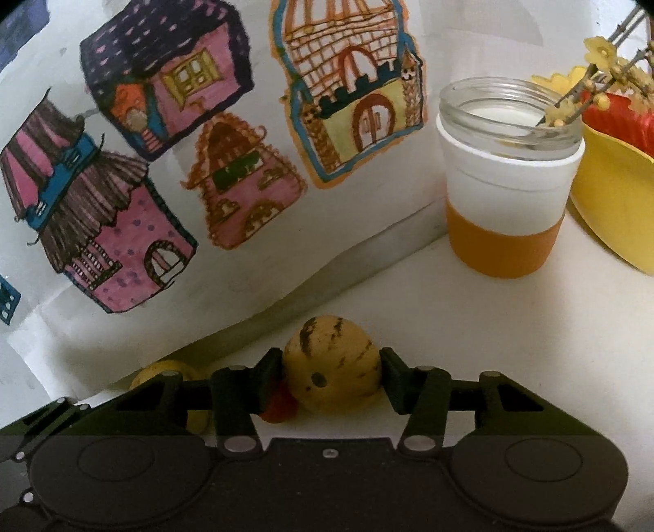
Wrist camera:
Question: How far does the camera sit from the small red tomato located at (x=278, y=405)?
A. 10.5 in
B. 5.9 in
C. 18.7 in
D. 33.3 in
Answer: B.

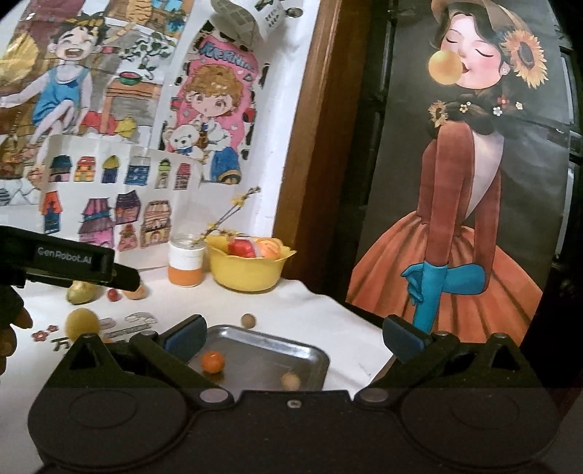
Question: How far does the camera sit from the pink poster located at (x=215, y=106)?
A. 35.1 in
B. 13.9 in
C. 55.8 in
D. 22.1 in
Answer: D.

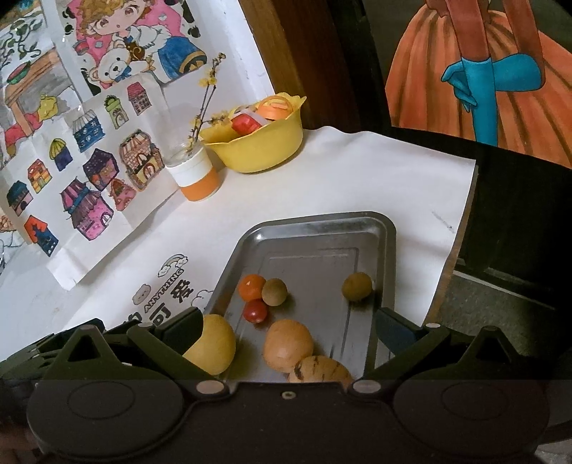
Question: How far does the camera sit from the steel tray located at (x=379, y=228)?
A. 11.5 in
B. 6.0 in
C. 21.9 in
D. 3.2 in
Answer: A.

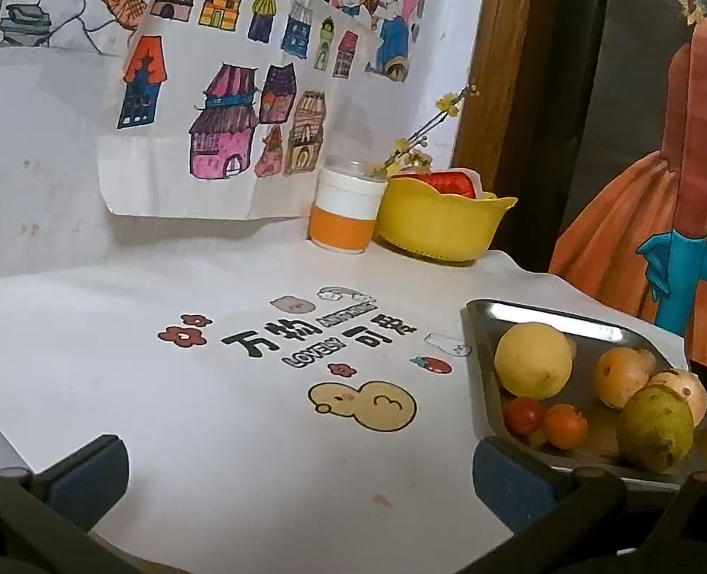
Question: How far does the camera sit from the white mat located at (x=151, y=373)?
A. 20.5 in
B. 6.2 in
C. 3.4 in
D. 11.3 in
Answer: D.

